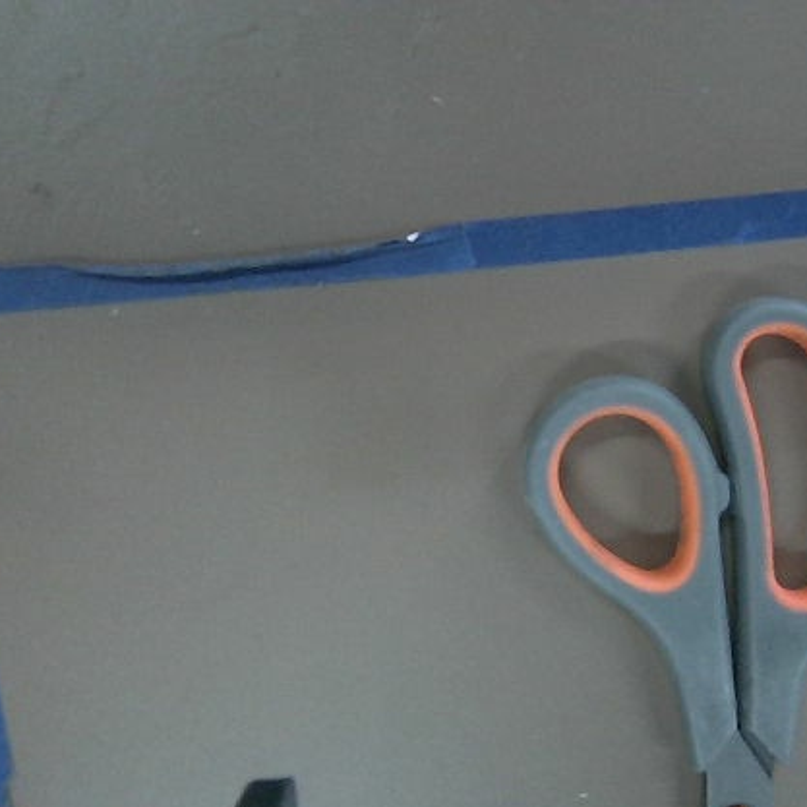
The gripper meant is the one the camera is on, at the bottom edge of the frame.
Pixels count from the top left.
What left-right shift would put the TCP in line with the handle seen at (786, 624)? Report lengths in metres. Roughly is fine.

0.05 metres right.

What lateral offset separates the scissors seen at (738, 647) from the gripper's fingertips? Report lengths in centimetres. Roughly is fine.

4 centimetres right.

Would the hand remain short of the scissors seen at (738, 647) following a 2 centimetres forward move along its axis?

Yes.

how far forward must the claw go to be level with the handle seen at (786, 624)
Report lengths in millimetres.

~41 millimetres.

